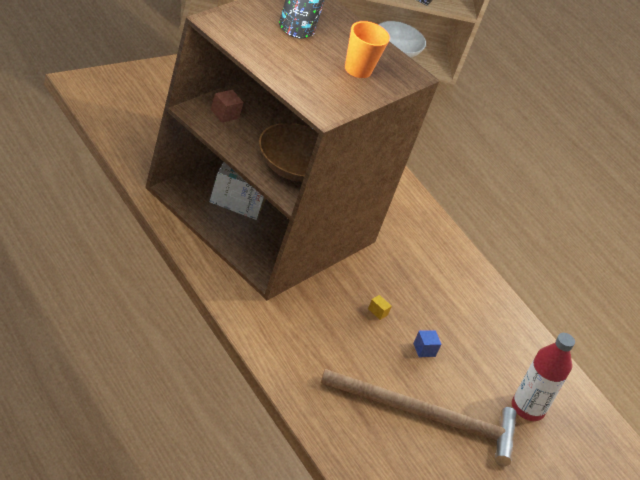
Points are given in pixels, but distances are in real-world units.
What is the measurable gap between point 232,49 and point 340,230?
0.40 m

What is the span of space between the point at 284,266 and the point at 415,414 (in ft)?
1.11

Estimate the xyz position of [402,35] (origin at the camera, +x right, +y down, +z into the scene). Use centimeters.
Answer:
(27.0, -66.8, 455.2)

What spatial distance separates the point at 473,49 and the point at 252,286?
242.3cm

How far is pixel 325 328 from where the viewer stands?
242.4 centimetres

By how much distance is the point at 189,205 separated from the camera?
2550mm

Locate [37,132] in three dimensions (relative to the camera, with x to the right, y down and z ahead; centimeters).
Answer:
(-76.9, -29.2, 378.9)

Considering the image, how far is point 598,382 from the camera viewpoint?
3.65 metres

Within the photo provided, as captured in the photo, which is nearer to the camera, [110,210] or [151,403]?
[151,403]

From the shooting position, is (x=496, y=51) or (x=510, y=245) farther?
(x=496, y=51)

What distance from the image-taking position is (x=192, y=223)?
2.52 m

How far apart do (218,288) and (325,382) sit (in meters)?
0.27

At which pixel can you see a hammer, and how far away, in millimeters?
[433,412], 2316 millimeters

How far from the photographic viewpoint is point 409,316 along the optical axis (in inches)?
98.51

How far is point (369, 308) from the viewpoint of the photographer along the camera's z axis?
97.80 inches

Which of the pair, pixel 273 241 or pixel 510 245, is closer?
pixel 273 241

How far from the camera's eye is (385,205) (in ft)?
8.36

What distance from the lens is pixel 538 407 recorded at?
236.8 cm
